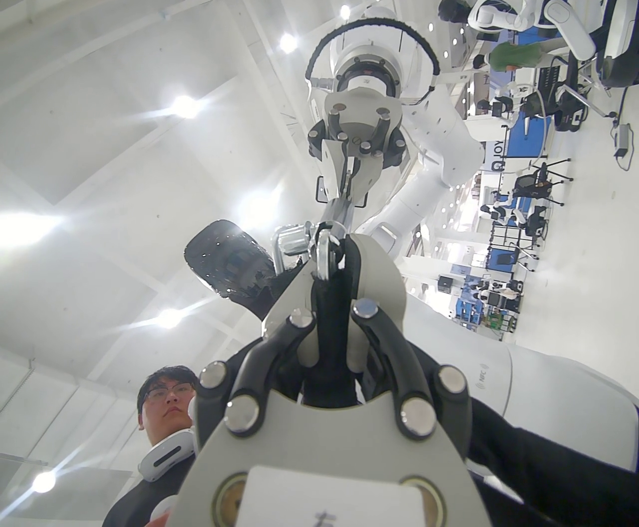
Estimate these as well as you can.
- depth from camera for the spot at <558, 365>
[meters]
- Looks like 0.345 meters.
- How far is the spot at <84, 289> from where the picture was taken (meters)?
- Looks like 2.929 meters.
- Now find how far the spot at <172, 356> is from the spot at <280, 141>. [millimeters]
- It comes to 4145 millimeters.
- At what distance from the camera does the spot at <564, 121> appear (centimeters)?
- Its depth is about 275.4 centimeters.
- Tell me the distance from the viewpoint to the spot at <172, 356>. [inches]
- I'd say 155.0 inches.
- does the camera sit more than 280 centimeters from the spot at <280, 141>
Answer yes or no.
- yes
